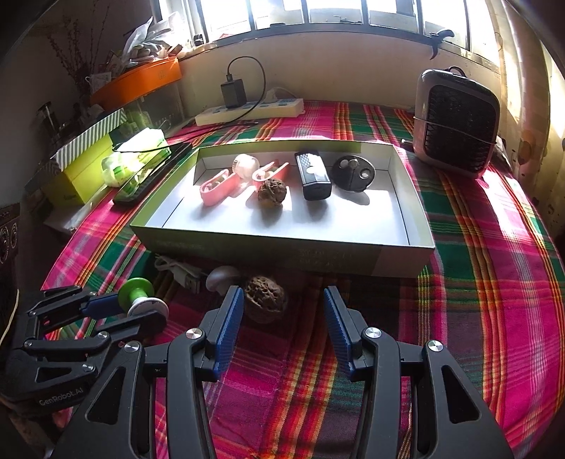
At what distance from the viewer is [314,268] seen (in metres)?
0.148

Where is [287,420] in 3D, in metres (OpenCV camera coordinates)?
(0.004, 0.104, 0.090)

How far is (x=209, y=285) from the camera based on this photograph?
136 mm

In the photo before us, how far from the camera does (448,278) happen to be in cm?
13.1

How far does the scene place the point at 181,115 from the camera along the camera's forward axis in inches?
21.00

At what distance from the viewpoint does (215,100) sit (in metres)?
0.522

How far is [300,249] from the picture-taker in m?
0.135

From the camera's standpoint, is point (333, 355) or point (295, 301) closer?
point (333, 355)

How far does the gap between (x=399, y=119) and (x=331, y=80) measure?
19.6 cm

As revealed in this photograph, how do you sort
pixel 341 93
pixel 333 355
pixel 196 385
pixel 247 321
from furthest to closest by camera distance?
pixel 341 93
pixel 247 321
pixel 333 355
pixel 196 385

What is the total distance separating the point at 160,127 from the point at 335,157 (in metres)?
0.506

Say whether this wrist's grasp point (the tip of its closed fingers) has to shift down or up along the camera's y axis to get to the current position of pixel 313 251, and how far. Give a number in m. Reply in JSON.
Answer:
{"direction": "up", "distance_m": 0.027}

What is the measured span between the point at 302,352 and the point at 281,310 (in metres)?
0.031

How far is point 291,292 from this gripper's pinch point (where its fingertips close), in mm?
20

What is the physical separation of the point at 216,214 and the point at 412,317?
0.194 meters

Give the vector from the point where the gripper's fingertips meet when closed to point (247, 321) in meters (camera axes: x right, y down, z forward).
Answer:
(-0.024, 0.020, 0.008)

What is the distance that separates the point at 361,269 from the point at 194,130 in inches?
19.25

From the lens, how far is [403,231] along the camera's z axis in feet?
0.544

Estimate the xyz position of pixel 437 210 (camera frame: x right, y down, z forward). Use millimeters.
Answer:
(160, -27, 179)

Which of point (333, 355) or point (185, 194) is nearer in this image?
point (333, 355)

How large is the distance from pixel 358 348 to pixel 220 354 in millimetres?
52

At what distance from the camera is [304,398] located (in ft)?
0.322

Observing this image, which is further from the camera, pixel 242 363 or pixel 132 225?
pixel 132 225

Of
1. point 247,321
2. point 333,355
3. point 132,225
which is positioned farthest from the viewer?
point 132,225

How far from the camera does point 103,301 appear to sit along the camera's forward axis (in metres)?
0.121

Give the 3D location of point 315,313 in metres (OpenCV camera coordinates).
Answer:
(0.023, 0.050, 0.135)

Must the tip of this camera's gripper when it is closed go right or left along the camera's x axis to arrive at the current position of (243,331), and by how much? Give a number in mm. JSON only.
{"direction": "left", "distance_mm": 25}
